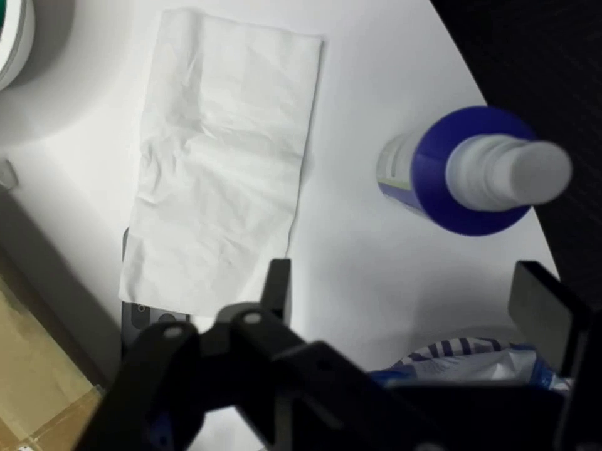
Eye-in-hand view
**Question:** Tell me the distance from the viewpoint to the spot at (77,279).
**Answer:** 33.0 centimeters

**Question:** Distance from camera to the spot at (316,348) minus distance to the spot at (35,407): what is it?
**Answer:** -16.9 centimeters

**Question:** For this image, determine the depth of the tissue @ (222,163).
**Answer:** 31.3 centimeters

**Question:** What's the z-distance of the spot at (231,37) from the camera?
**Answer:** 30.4 centimeters

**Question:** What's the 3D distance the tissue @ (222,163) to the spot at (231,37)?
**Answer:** 8.3 centimeters

